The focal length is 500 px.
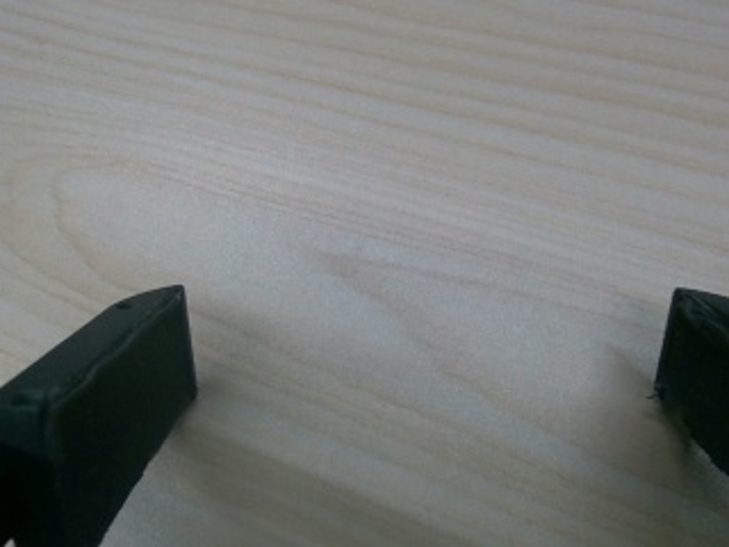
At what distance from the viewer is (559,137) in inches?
5.02

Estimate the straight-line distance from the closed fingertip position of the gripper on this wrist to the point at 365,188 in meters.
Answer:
0.032

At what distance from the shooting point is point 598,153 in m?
0.125

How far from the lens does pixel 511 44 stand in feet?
0.472

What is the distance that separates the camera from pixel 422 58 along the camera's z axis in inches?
5.60

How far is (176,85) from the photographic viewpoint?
14.0cm

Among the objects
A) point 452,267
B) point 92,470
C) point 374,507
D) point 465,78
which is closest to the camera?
point 92,470

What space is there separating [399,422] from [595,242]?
6.1cm

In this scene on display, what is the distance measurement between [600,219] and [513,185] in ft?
0.072

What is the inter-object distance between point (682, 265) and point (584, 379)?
0.038 m

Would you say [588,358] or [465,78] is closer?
[588,358]

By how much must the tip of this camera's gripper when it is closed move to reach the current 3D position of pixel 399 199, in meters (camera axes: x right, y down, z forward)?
(-0.004, -0.024, 0.008)

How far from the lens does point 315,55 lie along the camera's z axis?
0.472ft

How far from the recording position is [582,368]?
0.100 metres

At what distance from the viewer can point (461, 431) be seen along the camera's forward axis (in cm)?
9.5

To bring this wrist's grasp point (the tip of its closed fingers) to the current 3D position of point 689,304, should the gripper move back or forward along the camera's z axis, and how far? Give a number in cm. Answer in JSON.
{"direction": "back", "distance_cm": 3.7}

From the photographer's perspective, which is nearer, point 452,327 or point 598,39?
point 452,327

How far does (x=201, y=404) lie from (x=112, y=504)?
3.4cm

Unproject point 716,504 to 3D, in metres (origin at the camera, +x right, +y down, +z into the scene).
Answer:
(0.065, 0.042, 0.088)

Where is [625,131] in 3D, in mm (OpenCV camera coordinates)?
(69, -38, 128)

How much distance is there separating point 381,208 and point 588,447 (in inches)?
2.67

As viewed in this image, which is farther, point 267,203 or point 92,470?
point 267,203

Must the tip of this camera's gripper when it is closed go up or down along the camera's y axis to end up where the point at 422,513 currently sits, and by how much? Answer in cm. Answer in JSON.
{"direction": "down", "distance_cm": 3.7}

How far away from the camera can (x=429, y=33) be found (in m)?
0.147

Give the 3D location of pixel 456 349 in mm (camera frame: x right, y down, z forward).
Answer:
(19, 16, 103)

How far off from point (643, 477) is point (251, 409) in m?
0.076

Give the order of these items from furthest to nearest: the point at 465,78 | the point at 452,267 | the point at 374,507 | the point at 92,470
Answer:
the point at 465,78 → the point at 452,267 → the point at 374,507 → the point at 92,470
